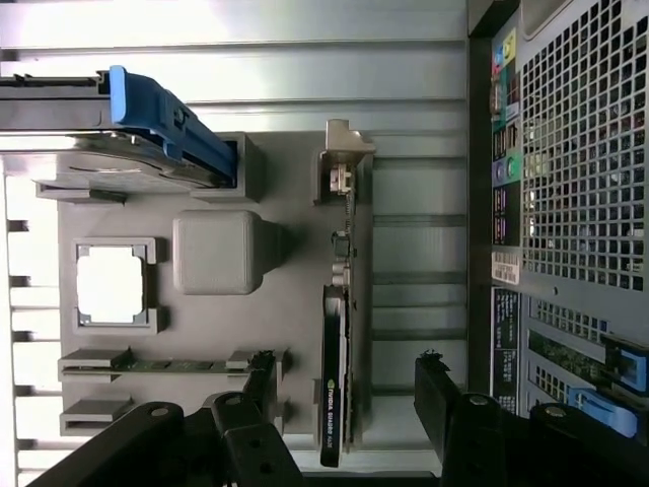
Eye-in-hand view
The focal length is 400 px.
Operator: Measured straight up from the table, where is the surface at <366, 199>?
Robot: Its height is 0.0 centimetres.
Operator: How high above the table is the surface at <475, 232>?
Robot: It's 1.5 centimetres up.
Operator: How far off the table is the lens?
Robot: The camera is at 27.5 centimetres.
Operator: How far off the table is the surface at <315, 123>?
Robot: It's 0.0 centimetres up.
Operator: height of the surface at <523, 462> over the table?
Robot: Its height is 18.5 centimetres.
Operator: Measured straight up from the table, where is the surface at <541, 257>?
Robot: Its height is 7.4 centimetres.
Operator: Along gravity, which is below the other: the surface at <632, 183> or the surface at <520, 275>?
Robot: The surface at <520, 275> is lower.
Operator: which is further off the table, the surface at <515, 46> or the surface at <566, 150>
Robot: It's the surface at <566, 150>.
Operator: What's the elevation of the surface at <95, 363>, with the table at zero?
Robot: Its height is 2.5 centimetres.
